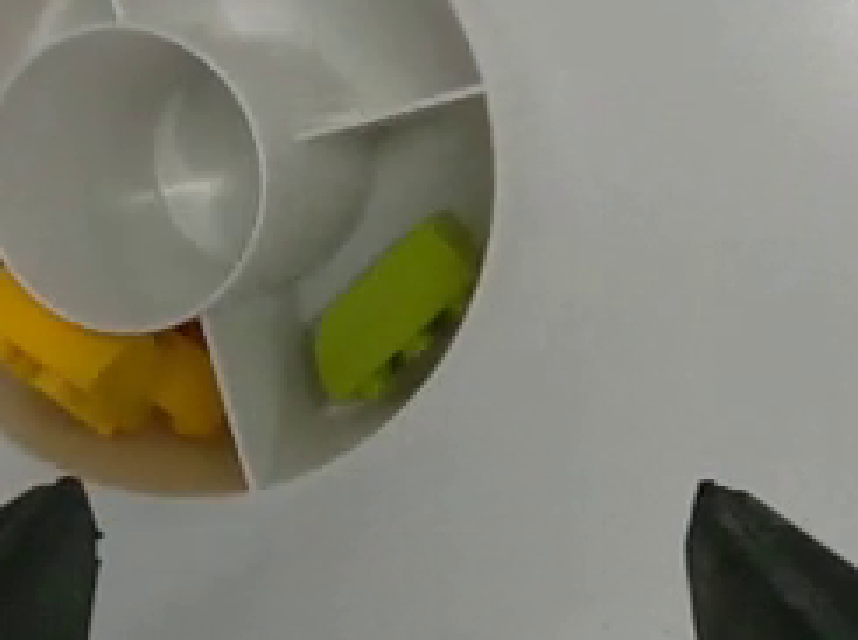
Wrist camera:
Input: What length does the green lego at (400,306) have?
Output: I'd put the green lego at (400,306) at 5.1 cm.
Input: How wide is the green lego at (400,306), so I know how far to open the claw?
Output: Maybe 2.4 cm.
